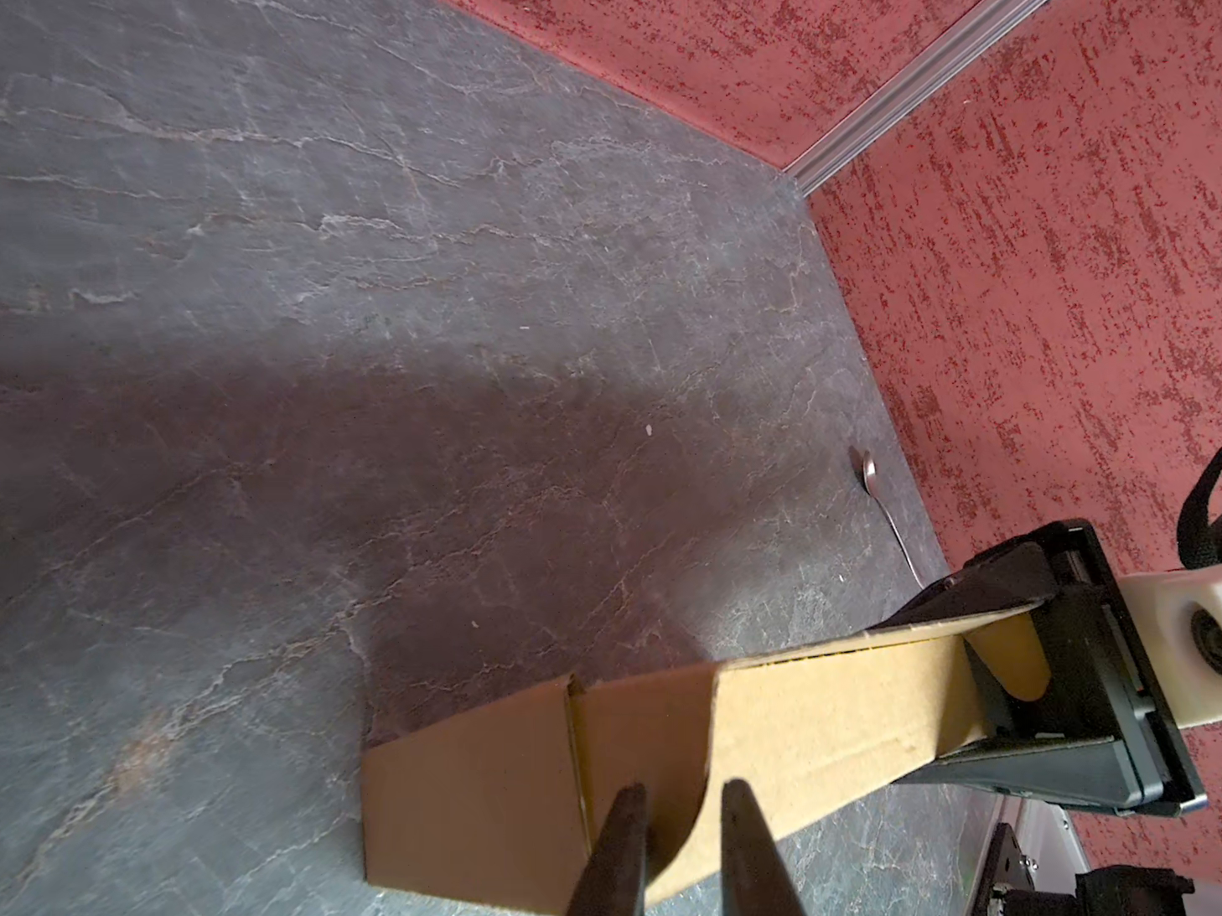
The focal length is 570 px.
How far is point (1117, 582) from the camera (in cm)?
21.7
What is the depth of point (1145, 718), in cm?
20.4
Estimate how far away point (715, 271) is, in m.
0.509
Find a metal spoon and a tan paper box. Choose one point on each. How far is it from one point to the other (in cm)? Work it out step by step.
Metal spoon: pixel (867, 465), depth ≈ 59.5 cm
Tan paper box: pixel (487, 797), depth ≈ 13.9 cm
Gap across the image ≈ 25.9 cm
Depth gap = 59.5 - 13.9 = 45.6 cm
Straight-line distance = sqrt(gap across the image^2 + depth gap^2) = sqrt(25.9^2 + 45.6^2) = 52.4 cm
